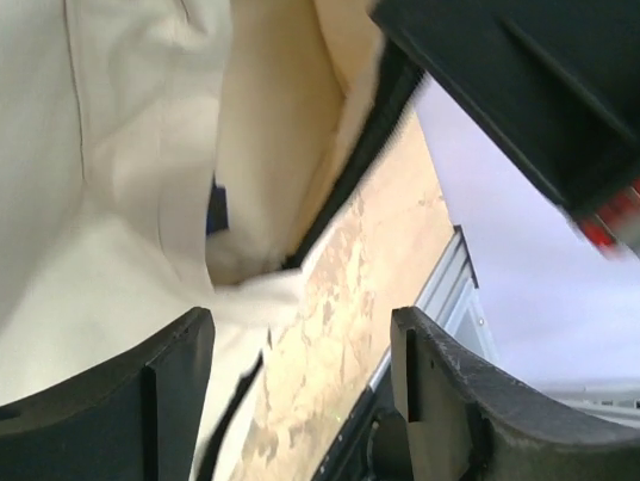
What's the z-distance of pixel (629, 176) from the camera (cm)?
Its depth is about 11.7 centimeters.

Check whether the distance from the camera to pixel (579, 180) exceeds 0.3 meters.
nope

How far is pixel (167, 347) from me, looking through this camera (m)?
It's about 0.107 meters away.

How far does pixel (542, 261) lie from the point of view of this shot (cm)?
It's about 64.3 centimeters away.

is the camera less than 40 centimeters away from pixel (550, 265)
nope

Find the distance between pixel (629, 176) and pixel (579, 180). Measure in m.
roughly 0.013 meters

